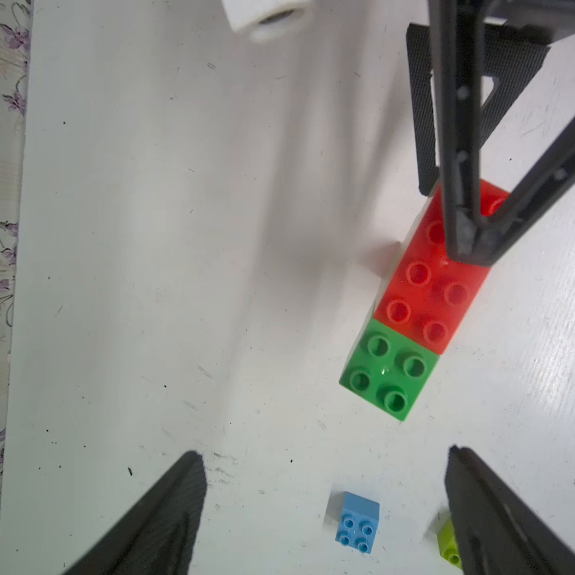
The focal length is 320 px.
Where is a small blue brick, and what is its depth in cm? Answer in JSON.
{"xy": [358, 523], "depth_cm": 27.3}
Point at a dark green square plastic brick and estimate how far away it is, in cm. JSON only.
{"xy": [390, 366], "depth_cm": 13.3}
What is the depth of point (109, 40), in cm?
28.8
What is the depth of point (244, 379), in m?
0.300
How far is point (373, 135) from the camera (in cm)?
25.4
